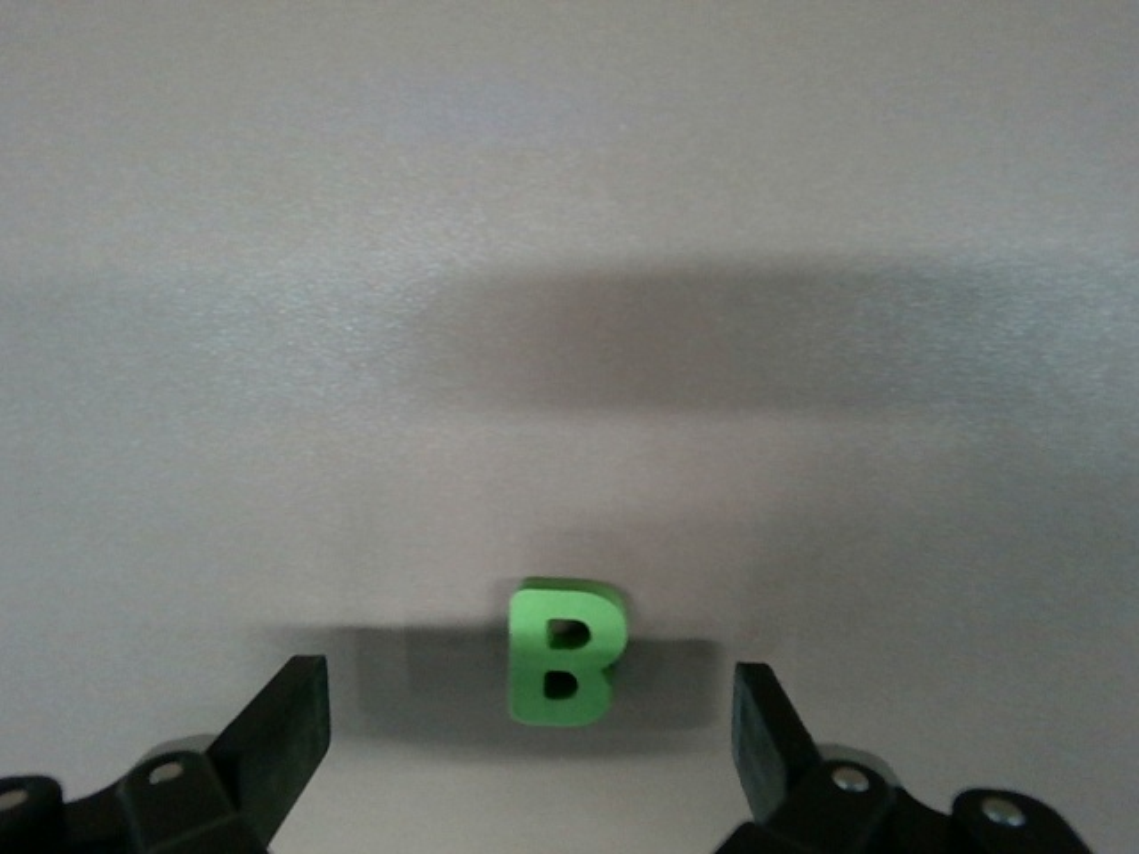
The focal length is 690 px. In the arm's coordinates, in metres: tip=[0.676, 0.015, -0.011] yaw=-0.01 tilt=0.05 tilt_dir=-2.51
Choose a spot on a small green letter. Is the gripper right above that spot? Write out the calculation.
Small green letter: pixel (566, 623)
Going straight down, the gripper lands at: (531, 695)
Error right in the picture ≈ 0.010 m
Error up in the picture ≈ 0.022 m
Picture right, in the arm's axes = (cos(yaw), sin(yaw)) = (cos(-0.01), sin(-0.01)) = (1.000, -0.010)
Picture up, in the arm's axes = (-sin(yaw), cos(yaw)) = (0.010, 1.000)
Move = error right × picture right + error up × picture up = 0.010 × (1.000, -0.010) + 0.022 × (0.010, 1.000) = (0.010, 0.022) m
New position = tip + move = (0.676, 0.015) + (0.010, 0.022) = (0.686, 0.037) m
Distance to move = √(0.010² + 0.022²) = 0.024 m
Lined up (within 0.02 m)? 0.024 ≥ 0.02, so no
